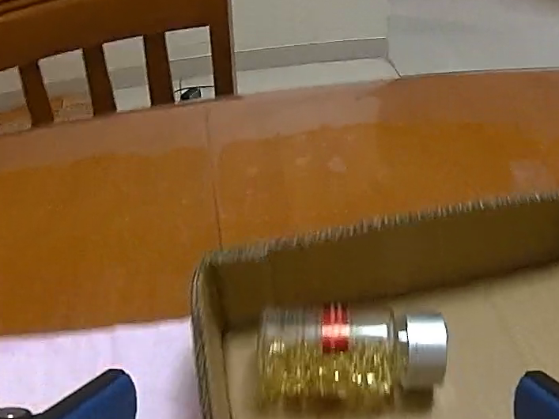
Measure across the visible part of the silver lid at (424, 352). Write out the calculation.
True span ≈ 3.7 cm
Edges: (424, 314), (424, 387)
Span in pixels = 387 − 314 = 73 px
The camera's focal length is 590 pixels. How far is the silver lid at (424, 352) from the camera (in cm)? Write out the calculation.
Distance from the camera = focal length × true span ÷ span in pixels = 590 × 3.7 ÷ 73 = 29.9 cm
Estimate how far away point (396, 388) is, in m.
0.31
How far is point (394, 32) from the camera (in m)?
2.33
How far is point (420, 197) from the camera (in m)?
0.43
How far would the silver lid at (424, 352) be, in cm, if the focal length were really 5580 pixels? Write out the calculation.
Distance from the camera = focal length × true span ÷ span in pixels = 5580 × 3.7 ÷ 73 = 282.8 cm
